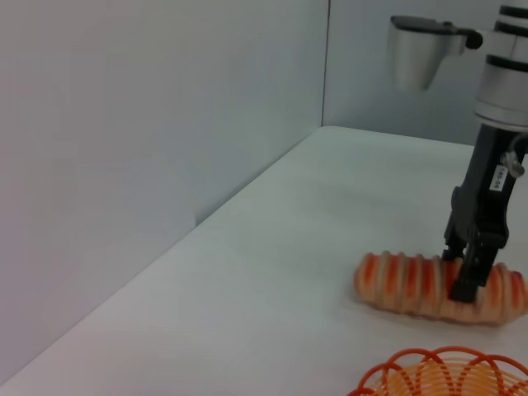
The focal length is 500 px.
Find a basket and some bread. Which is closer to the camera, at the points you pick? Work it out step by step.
Basket: pixel (450, 370), depth ≈ 36.0 cm
Bread: pixel (400, 284), depth ≈ 42.3 cm
Compare the depths: 36.0 < 42.3
Closer: basket
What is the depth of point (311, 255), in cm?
51.8
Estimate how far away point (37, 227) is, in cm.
37.5
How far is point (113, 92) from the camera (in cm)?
40.8
